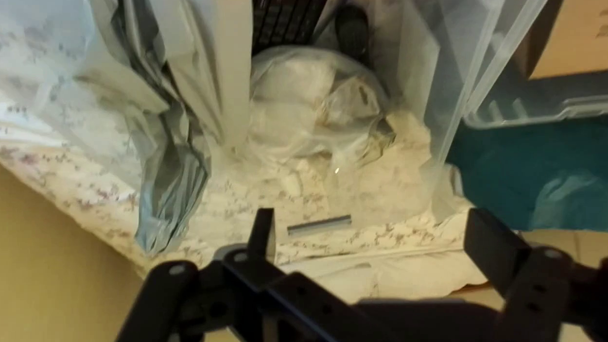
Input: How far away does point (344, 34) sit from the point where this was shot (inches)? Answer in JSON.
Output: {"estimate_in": 17.6}
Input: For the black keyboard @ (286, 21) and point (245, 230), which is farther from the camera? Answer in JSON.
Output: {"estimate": "point (245, 230)"}
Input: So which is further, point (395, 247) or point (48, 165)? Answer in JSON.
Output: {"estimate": "point (395, 247)"}
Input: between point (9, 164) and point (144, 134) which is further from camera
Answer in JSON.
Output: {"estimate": "point (9, 164)"}
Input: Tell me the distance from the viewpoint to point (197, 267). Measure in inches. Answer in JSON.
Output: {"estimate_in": 4.3}
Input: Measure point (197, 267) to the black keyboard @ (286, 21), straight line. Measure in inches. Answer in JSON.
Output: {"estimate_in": 14.7}
